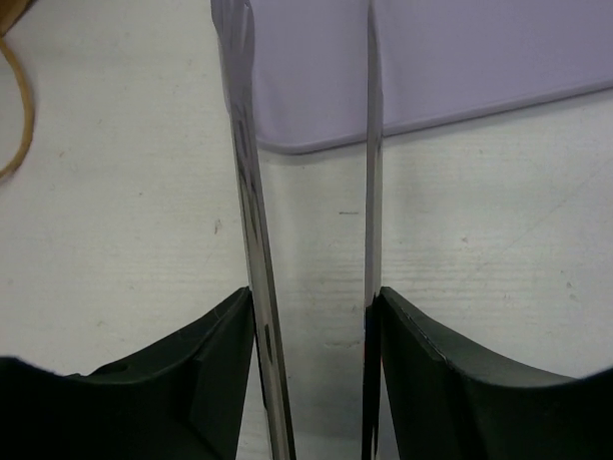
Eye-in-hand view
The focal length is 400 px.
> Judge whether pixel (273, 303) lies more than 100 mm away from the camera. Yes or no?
Yes.
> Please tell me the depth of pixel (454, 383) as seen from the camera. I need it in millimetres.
Approximately 74 mm.
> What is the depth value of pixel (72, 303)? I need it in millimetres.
Approximately 193 mm.
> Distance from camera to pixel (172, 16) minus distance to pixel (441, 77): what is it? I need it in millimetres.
About 41 mm further away.
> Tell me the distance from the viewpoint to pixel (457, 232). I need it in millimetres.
It's roughly 170 mm from the lens.
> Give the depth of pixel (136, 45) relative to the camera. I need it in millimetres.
Close to 228 mm.
